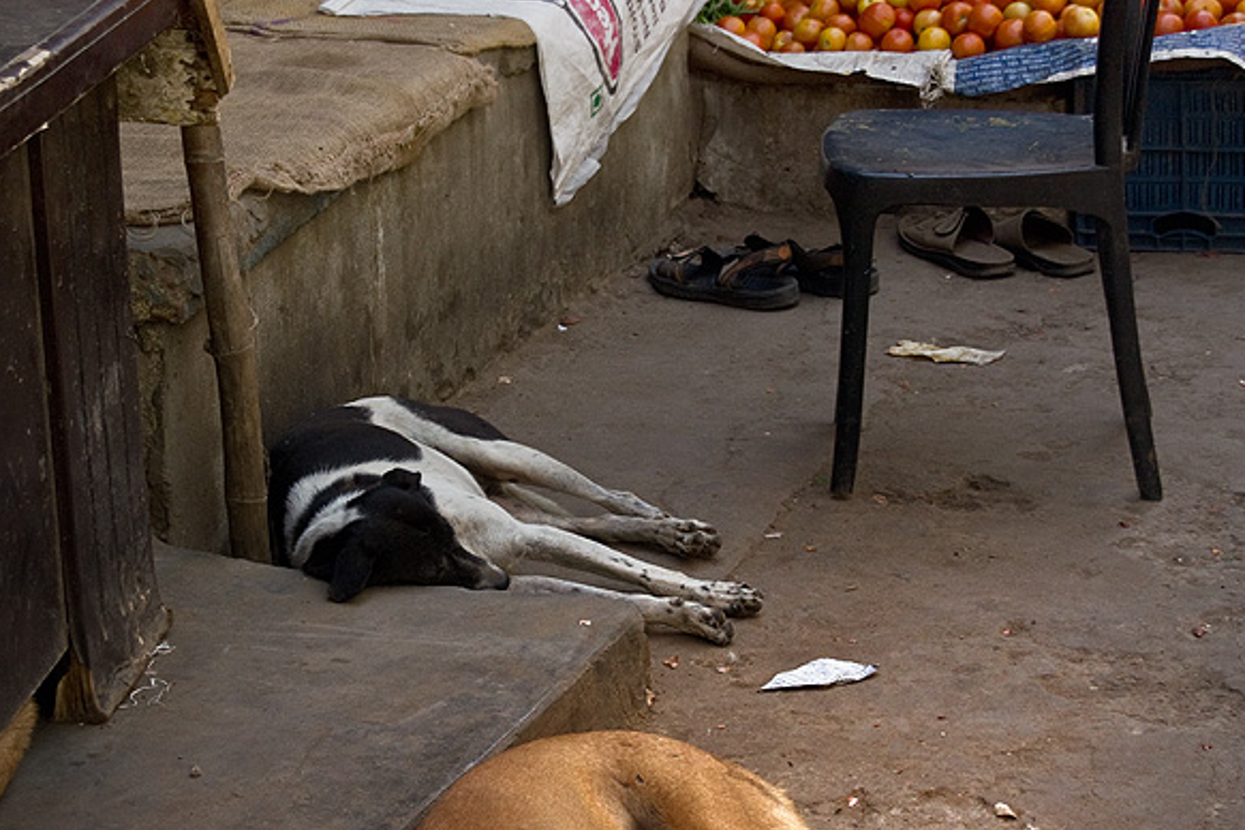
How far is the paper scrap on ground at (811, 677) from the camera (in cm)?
404.5
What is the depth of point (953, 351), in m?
5.836
